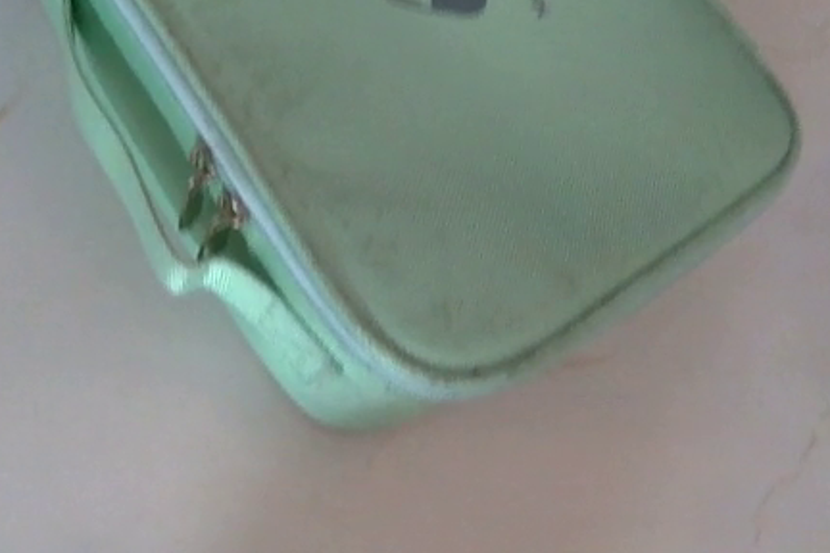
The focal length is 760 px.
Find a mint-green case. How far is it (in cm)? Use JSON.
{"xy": [487, 158], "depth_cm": 23.9}
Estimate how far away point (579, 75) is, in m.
0.263
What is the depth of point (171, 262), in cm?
23.9
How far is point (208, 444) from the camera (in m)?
0.272
